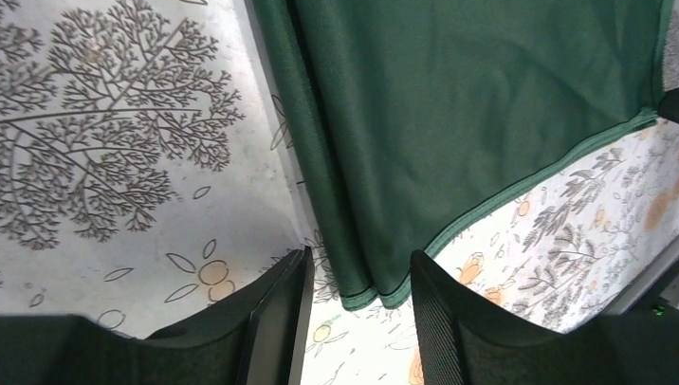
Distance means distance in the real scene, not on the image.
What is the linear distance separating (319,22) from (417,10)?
0.040 metres

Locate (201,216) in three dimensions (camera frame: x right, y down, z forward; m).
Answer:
(-0.042, 0.008, 0.128)

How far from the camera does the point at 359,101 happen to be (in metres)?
0.141

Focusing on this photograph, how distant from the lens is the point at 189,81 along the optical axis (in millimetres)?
114

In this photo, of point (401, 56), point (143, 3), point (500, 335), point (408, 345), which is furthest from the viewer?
point (408, 345)

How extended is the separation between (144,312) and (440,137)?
12.4 cm

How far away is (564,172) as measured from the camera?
0.233 m

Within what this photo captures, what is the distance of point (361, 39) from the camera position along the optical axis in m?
0.134

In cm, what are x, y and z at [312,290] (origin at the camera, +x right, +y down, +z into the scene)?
(-1.0, 3.6, 14.9)

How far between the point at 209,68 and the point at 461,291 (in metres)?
0.090

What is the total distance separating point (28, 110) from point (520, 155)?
193 mm

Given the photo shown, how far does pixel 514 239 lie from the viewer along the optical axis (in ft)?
0.746

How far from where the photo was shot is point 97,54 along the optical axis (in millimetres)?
102

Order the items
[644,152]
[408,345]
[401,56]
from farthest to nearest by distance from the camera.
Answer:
[644,152] > [408,345] > [401,56]

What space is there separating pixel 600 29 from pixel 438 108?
0.379 feet

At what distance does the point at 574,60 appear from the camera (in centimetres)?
19.9

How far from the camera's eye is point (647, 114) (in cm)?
24.3

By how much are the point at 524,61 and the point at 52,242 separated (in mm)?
189

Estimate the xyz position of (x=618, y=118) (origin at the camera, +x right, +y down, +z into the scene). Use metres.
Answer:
(0.169, -0.045, 0.236)

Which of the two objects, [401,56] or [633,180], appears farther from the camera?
[633,180]

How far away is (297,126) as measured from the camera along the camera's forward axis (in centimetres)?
13.2

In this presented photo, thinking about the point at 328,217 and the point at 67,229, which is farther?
the point at 328,217
